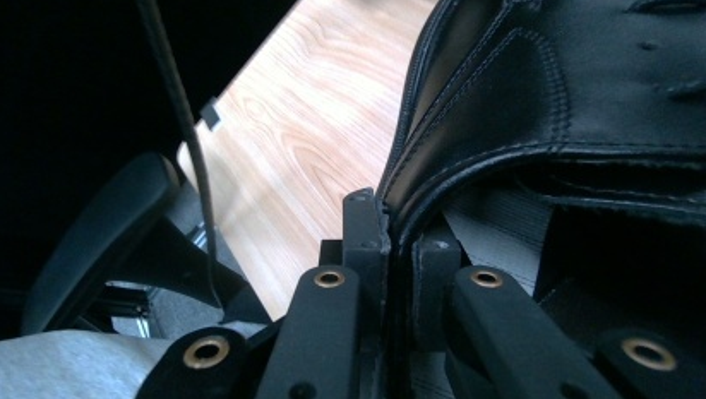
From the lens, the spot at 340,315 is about 6cm away.
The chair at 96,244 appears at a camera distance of 34cm.
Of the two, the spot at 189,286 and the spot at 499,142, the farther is the spot at 189,286.
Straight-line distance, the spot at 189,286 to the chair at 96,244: 18cm.
